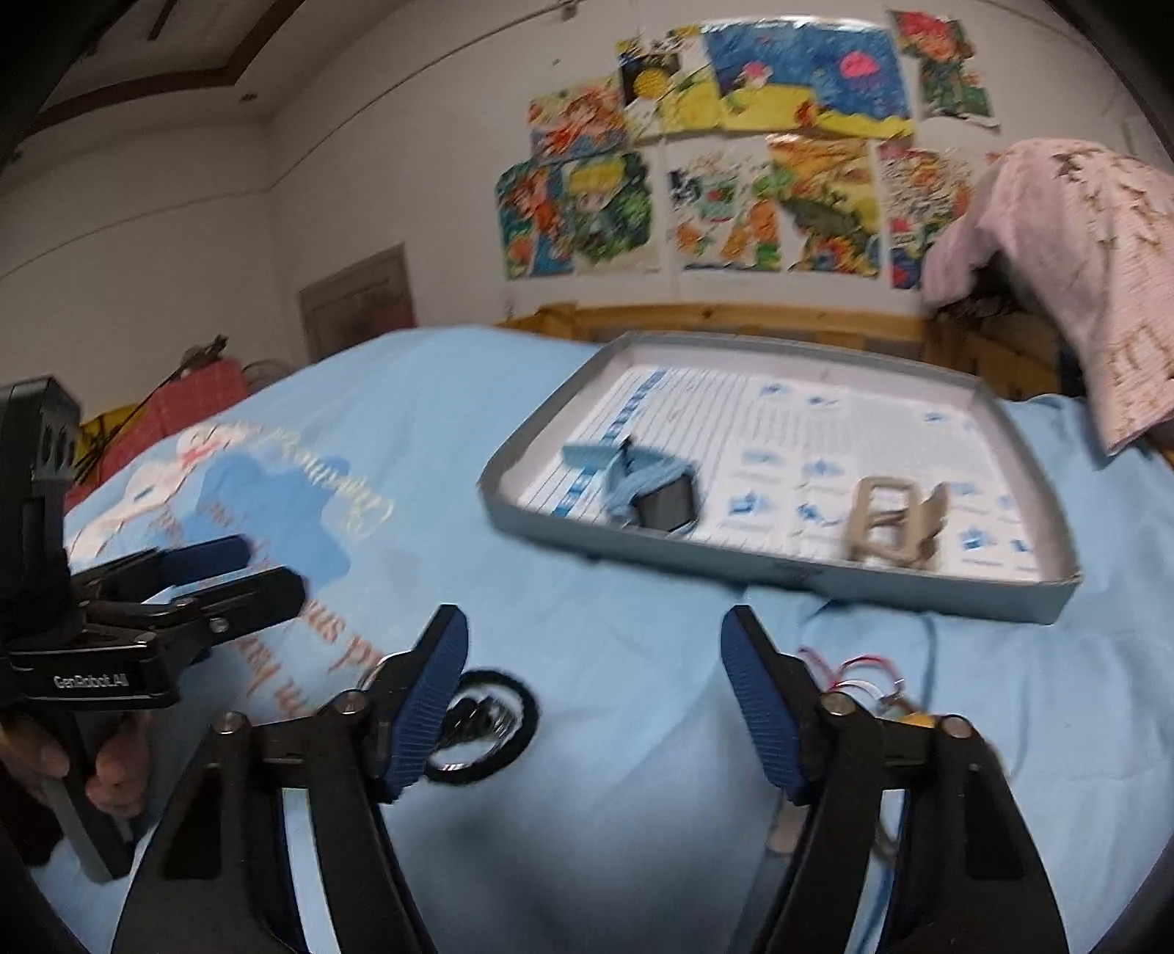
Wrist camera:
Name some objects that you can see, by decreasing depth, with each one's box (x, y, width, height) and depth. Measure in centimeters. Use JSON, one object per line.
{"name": "colorful drawing", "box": [496, 161, 78, 119], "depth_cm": 116.9}
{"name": "colorful drawing", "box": [562, 151, 95, 121], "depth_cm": 104.0}
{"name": "colorful drawing", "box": [528, 75, 101, 87], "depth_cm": 92.9}
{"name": "colorful drawing", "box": [669, 151, 112, 120], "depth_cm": 91.8}
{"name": "colorful drawing", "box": [768, 134, 111, 143], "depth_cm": 77.1}
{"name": "gray shallow tray", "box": [479, 332, 601, 292], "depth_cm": 28.4}
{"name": "blue smartwatch", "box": [562, 437, 137, 96], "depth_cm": 22.2}
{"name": "beige plastic hair clip", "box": [846, 476, 103, 94], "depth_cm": 17.4}

